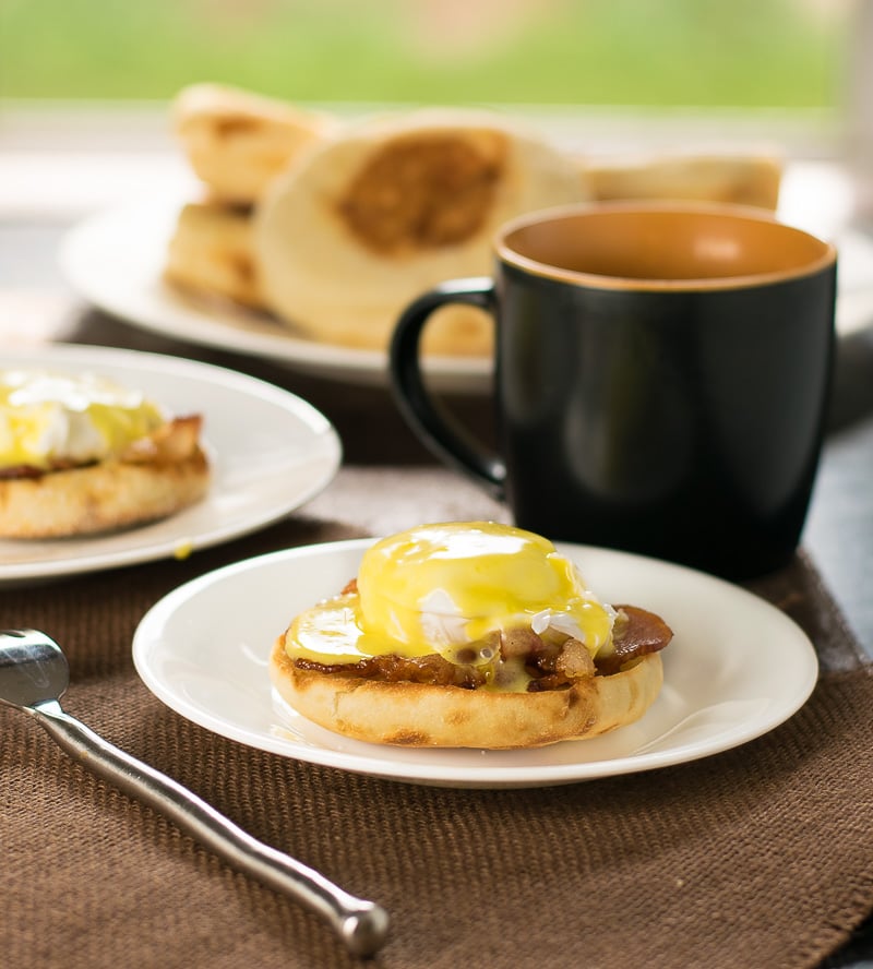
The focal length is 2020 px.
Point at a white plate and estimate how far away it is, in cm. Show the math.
Pixel: (684, 719)
Edges: (133, 659), (810, 681)
Size in the image = sqrt((810 - 133)^2 + (681 - 659)^2) = 677 px
Real size: about 17.1 cm
Depth = focal length * real size / size in the image = 2020 * 17.1 / 677 = 51.0 cm
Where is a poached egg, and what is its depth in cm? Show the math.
Pixel: (453, 597)
Edges: (293, 623), (584, 584)
Size in the image = sqrt((584 - 293)^2 + (623 - 584)^2) = 294 px
Real size: about 7.1 cm
Depth = focal length * real size / size in the image = 2020 * 7.1 / 294 = 48.8 cm
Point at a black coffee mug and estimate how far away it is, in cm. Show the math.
Pixel: (648, 380)
Edges: (396, 337), (825, 409)
Size in the image = sqrt((825 - 396)^2 + (409 - 337)^2) = 435 px
Real size: about 12.5 cm
Depth = focal length * real size / size in the image = 2020 * 12.5 / 435 = 58.0 cm
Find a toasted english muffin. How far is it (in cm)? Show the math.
Pixel: (466, 705)
Edges: (283, 698), (646, 708)
Size in the image = sqrt((646 - 283)^2 + (708 - 698)^2) = 363 px
Real size: about 8.5 cm
Depth = focal length * real size / size in the image = 2020 * 8.5 / 363 = 47.3 cm
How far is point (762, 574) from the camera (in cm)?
59.9
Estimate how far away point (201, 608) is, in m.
0.53
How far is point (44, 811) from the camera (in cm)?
47.6
